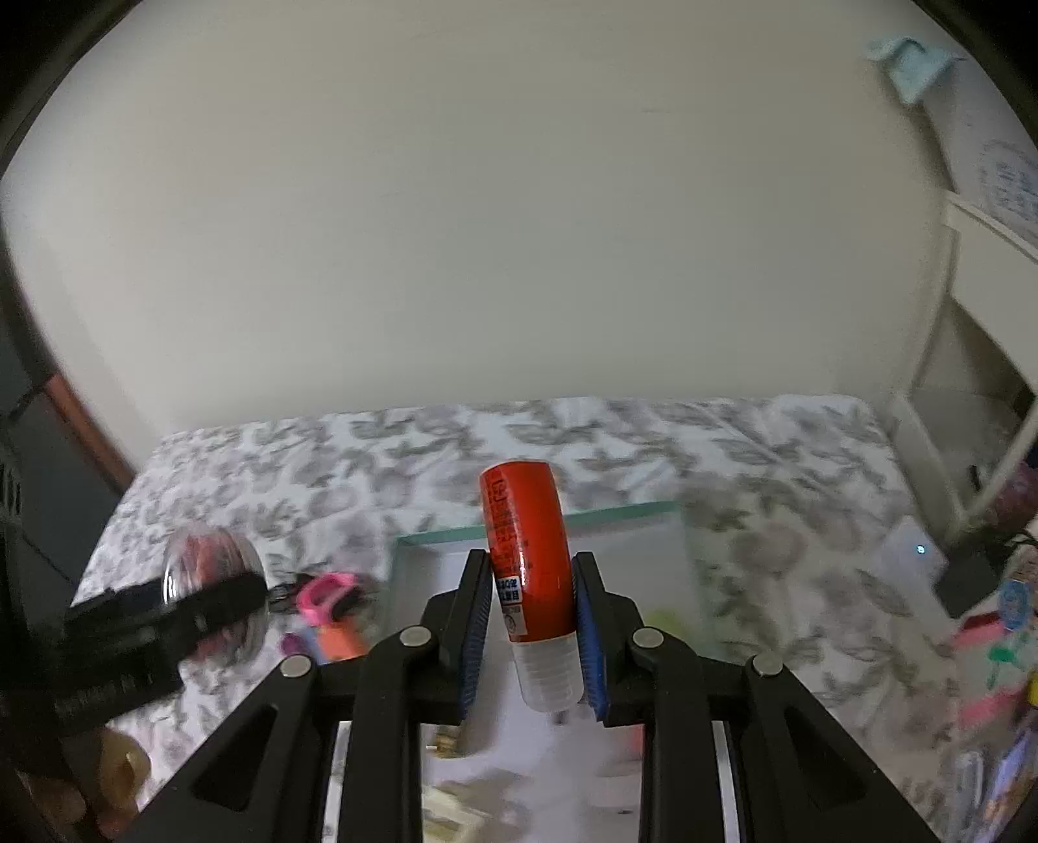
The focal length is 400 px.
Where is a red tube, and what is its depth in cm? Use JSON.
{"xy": [529, 552], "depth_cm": 10.8}
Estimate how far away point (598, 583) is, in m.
0.102
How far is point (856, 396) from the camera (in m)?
0.369
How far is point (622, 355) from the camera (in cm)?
40.4
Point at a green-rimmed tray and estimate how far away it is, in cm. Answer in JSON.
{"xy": [638, 567], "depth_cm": 28.6}
